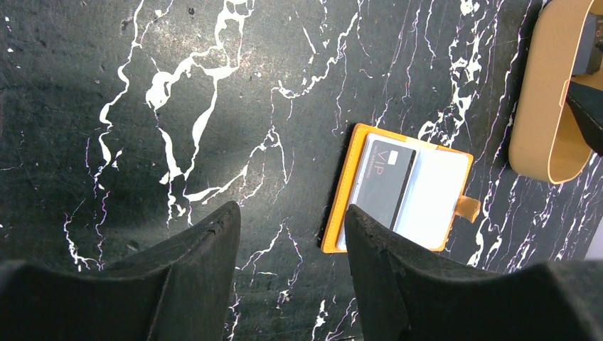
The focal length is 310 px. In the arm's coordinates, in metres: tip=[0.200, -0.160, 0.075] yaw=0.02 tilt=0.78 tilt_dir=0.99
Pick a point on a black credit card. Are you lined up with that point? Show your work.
Black credit card: at (388, 167)
Spot straight below the gripper: (246, 179)
Error right in the picture ≈ 0.115 m
Error up in the picture ≈ -0.002 m
Picture right, in the arm's axes = (cos(yaw), sin(yaw)) = (cos(0.02), sin(0.02)) = (1.000, 0.020)
Picture up, in the arm's axes = (-sin(yaw), cos(yaw)) = (-0.020, 1.000)
Move = error right × picture right + error up × picture up = 0.115 × (1.000, 0.020) + (-0.002) × (-0.020, 1.000) = (0.115, 0.000) m
Goal = tip + move = (0.200, -0.160) + (0.115, 0.000) = (0.315, -0.160) m
Distance to move = √(0.115² + 0.000²) = 0.115 m
Lined up (within 0.02 m)? 0.115 ≥ 0.02, so no
